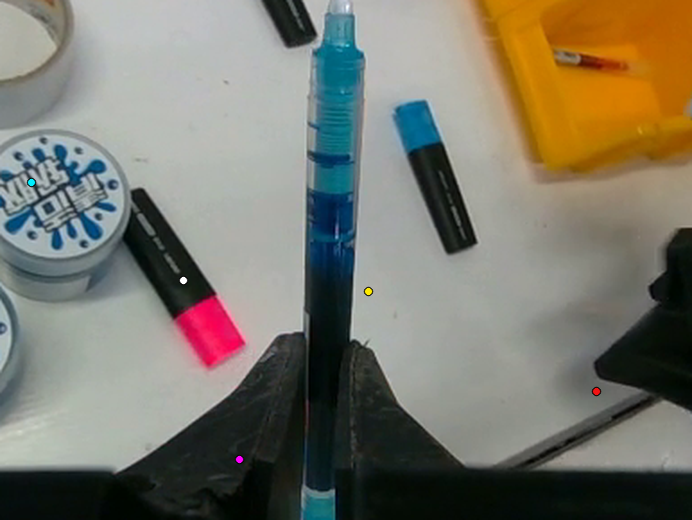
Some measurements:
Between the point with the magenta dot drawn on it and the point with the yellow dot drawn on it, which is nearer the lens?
The point with the magenta dot drawn on it.
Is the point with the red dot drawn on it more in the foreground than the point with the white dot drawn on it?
No.
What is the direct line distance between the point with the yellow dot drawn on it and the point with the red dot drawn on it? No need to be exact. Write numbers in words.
Seven inches.
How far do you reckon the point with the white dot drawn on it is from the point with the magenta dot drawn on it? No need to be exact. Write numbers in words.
Twelve inches.
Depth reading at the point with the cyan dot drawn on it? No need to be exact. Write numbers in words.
Twelve inches.
